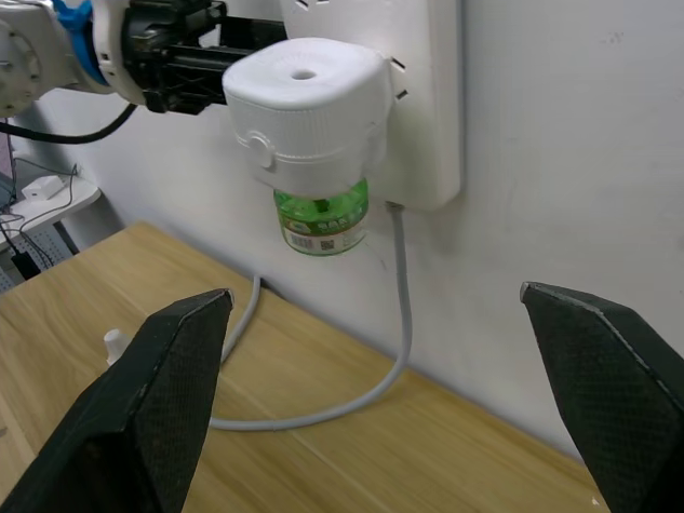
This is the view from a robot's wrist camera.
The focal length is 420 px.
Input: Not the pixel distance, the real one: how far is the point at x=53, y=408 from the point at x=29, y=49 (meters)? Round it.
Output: 0.34 m
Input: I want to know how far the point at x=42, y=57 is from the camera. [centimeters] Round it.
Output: 23 cm
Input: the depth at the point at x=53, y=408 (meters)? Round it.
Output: 0.40 m
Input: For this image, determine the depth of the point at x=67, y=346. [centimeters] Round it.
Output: 46 cm
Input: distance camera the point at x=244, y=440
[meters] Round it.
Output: 0.35 m
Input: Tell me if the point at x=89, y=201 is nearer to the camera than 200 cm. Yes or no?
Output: yes
